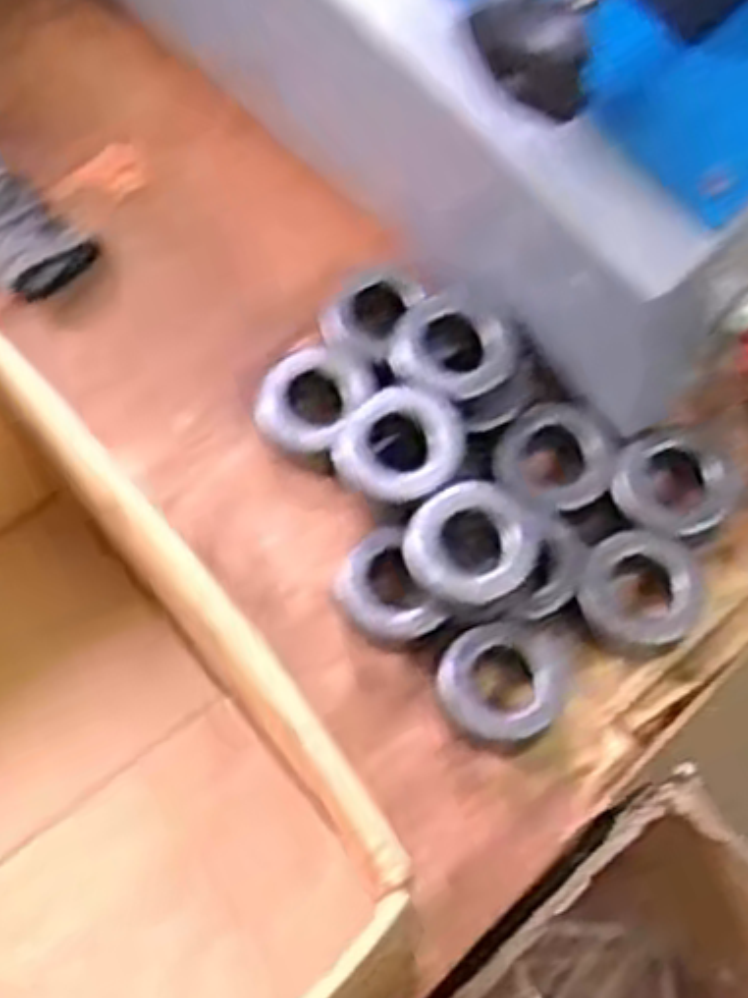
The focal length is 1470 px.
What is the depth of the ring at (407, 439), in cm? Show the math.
Edges: (331, 448), (468, 448)
True size ~ 6.9 cm
Apparent size = 468 - 331 = 137 px
Distance = focal length * true size / apparent size = 1470 * 6.9 / 137 = 74.0 cm
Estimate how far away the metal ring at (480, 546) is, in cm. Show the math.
Edges: (401, 545), (542, 545)
True size ~ 7.0 cm
Apparent size = 542 - 401 = 141 px
Distance = focal length * true size / apparent size = 1470 * 7.0 / 141 = 73.0 cm
